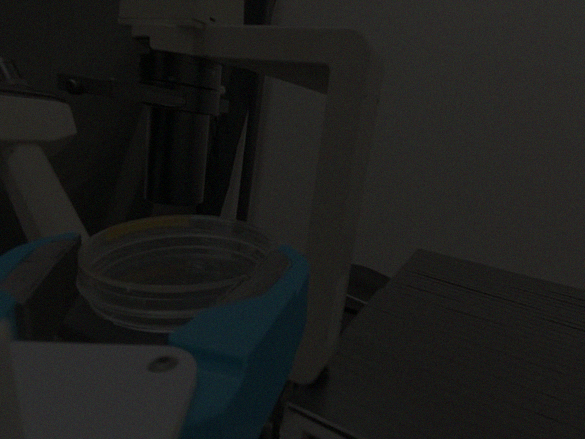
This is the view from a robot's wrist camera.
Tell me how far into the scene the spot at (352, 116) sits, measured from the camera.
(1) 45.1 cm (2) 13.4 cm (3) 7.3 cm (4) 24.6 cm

(4)

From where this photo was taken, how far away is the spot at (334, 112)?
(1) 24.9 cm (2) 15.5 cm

(1)

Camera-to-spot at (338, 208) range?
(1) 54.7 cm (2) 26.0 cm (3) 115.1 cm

(2)

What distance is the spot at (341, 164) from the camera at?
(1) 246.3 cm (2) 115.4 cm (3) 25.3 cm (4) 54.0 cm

(3)

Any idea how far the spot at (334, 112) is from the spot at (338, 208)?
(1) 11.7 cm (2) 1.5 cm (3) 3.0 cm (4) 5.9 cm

(4)

